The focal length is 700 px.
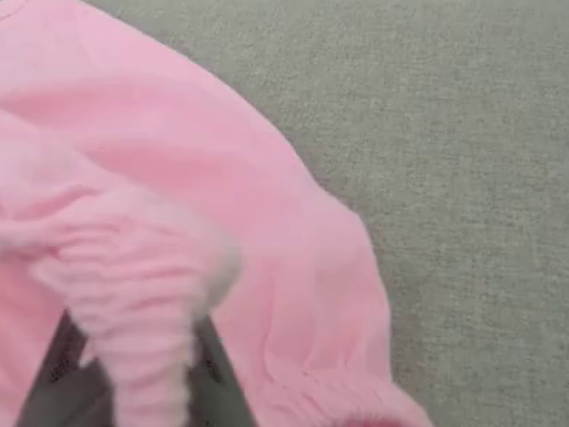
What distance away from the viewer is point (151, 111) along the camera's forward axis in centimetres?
26.9

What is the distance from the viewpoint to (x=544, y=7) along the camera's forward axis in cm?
35.2

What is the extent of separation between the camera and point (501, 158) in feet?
0.864

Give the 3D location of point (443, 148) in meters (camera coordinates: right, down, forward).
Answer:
(0.055, -0.023, 0.266)

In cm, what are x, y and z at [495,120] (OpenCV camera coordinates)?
(7.6, -3.5, 28.0)

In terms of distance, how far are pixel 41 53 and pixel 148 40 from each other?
5.1cm

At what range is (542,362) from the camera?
0.206 m

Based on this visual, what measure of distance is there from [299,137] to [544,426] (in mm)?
126

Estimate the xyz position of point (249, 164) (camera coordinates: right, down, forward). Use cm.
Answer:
(-1.2, -1.7, 24.6)

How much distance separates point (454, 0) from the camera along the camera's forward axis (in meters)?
0.364

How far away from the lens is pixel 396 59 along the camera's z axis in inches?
12.31

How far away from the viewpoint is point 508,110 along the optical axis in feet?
0.932

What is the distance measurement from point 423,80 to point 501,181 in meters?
0.063

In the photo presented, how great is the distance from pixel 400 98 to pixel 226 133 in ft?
0.242

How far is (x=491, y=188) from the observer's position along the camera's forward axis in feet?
0.827

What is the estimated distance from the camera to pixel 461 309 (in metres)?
0.217
